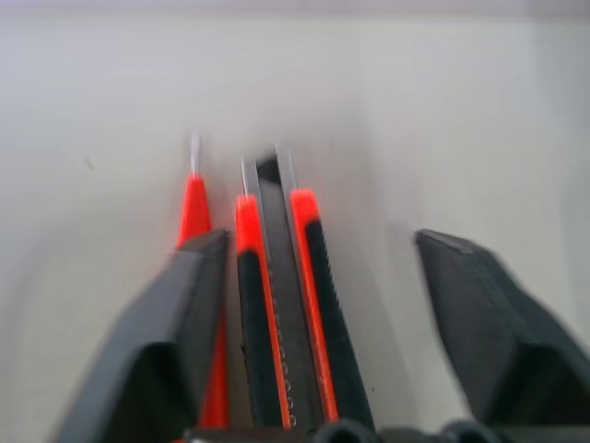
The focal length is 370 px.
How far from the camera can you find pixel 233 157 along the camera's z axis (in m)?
0.126

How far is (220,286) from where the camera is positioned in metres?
0.095

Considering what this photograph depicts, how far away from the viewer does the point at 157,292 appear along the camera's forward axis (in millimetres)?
69

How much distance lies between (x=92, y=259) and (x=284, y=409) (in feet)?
0.230

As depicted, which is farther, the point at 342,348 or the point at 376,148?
the point at 376,148

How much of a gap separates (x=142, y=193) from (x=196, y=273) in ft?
0.178

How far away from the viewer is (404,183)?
13.1cm

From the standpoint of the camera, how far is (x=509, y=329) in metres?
0.064

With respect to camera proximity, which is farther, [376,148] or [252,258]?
[376,148]

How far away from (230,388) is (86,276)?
0.054 metres

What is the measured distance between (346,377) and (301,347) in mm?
14

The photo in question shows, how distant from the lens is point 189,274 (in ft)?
0.240

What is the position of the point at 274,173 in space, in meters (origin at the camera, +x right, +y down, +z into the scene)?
(-0.007, -0.017, 0.125)

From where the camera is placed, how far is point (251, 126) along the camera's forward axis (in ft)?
0.427

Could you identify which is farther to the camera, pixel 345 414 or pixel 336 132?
pixel 336 132

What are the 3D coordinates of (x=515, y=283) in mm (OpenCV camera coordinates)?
(44, 12, 72)

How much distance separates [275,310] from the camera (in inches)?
4.01
